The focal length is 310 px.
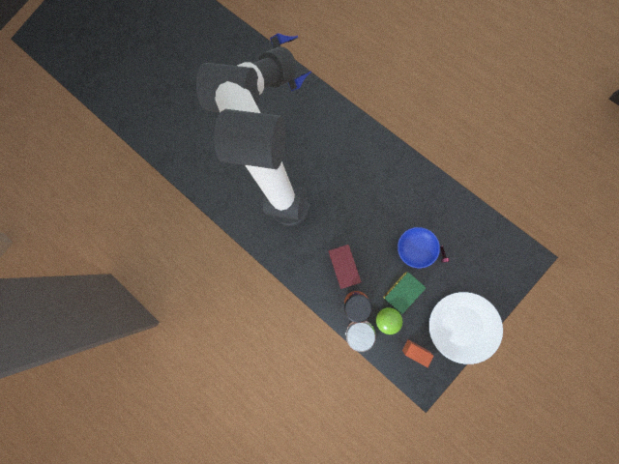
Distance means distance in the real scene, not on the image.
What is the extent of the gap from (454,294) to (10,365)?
1391 millimetres

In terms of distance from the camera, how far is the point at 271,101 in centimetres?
102.8

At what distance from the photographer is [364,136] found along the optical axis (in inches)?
38.65

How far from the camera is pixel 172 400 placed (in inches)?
68.71

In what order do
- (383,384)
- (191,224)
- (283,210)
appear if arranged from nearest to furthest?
(283,210)
(383,384)
(191,224)

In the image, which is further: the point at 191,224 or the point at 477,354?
the point at 191,224

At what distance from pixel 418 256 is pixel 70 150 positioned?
219.0 cm

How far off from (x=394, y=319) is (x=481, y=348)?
26.2 centimetres

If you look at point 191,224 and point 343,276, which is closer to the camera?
point 343,276

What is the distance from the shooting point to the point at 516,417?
1.550 m

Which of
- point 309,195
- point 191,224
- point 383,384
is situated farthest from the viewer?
point 191,224

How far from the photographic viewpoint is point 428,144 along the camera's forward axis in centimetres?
173.2

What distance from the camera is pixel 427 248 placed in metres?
0.923

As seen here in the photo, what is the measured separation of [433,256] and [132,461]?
198.3 centimetres

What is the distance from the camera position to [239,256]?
5.860 feet

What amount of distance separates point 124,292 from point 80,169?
2.744 ft

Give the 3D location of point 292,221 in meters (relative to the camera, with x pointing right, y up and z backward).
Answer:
(-0.051, 0.031, -0.944)

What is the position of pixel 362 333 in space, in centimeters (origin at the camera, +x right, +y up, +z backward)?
(15.0, -28.9, -88.9)

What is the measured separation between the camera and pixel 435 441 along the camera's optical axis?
1579 millimetres

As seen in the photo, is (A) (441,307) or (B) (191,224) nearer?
(A) (441,307)

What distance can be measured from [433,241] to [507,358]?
1107 mm

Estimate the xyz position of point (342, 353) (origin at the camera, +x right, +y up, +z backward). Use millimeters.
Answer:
(178, -647, -1671)

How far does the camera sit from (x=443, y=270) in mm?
916
